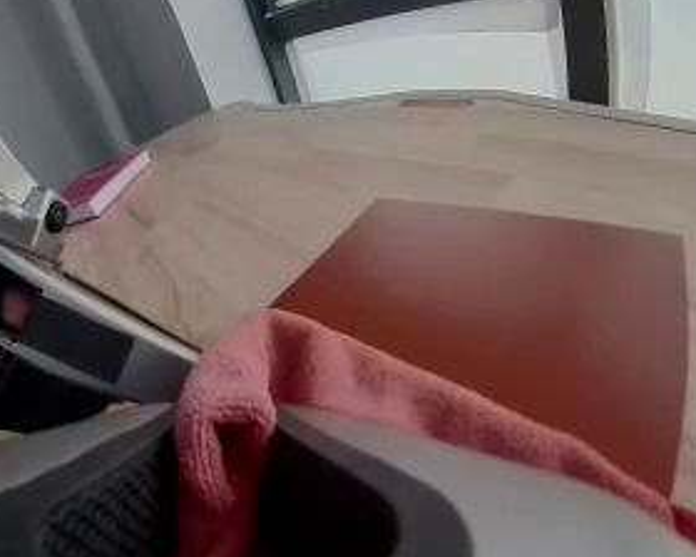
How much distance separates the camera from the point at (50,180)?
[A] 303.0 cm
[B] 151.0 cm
[B] 151.0 cm
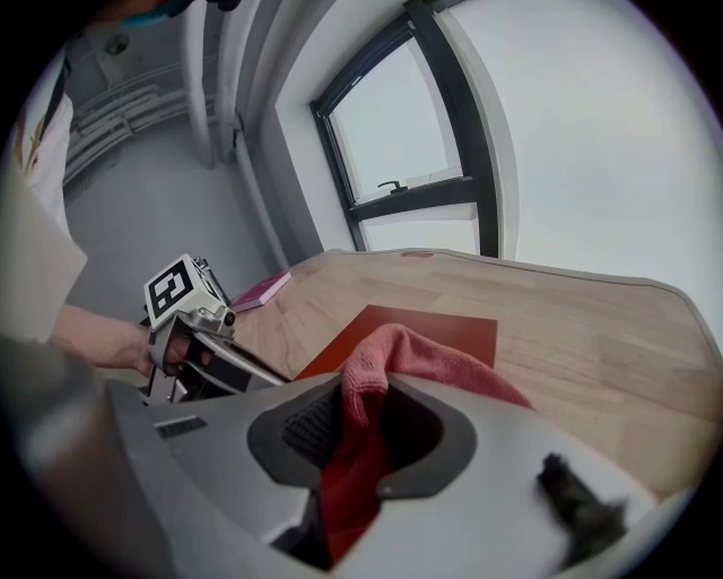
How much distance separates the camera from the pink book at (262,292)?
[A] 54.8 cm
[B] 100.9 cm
[A] 54.8 cm
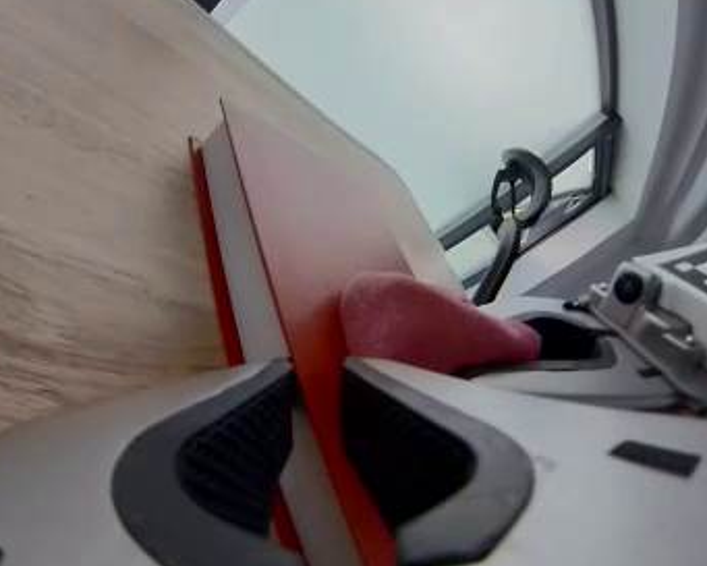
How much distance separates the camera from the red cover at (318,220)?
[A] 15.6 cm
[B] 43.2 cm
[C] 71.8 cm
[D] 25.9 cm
[A] 15.6 cm
